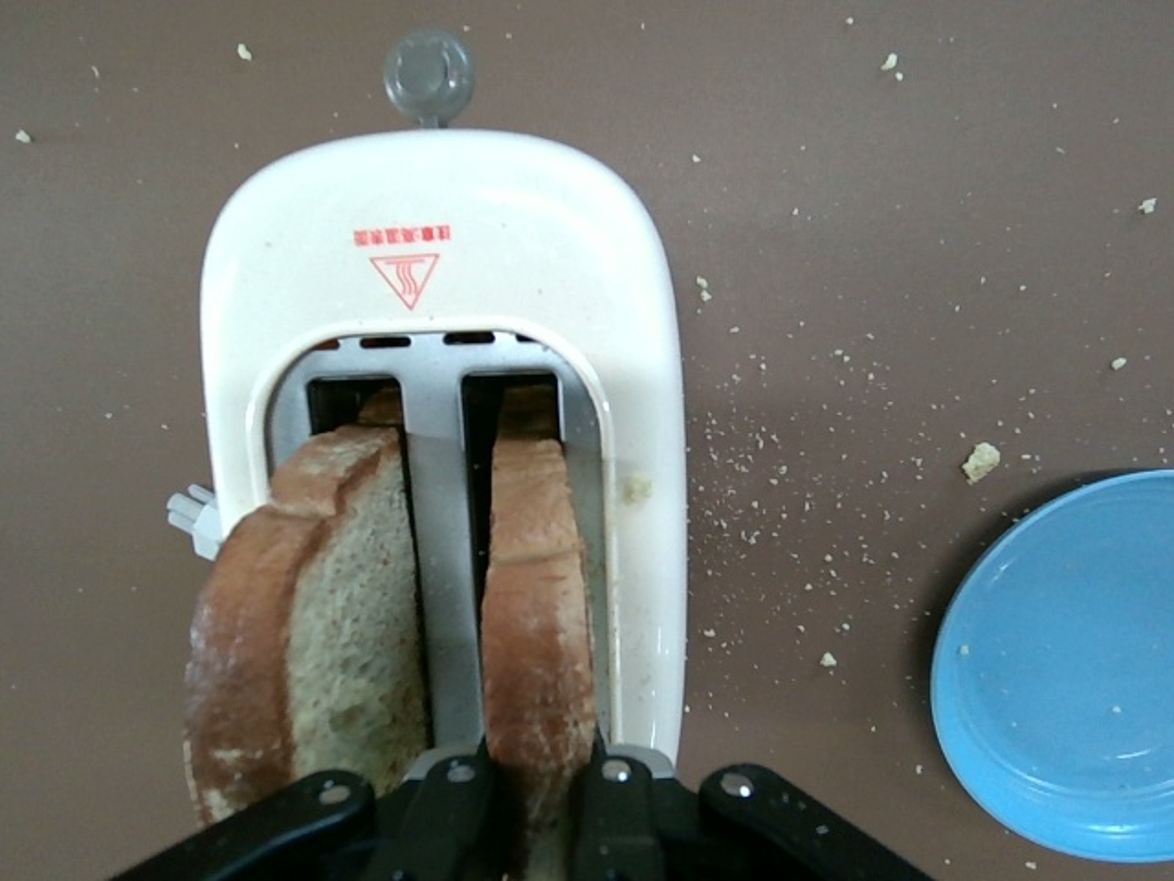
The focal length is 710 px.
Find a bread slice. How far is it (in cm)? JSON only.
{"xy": [536, 634], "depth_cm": 12.1}
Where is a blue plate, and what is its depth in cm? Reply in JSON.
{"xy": [1053, 656], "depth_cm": 34.9}
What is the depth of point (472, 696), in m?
0.204
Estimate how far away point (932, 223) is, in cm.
31.9
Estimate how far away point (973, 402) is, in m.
0.333
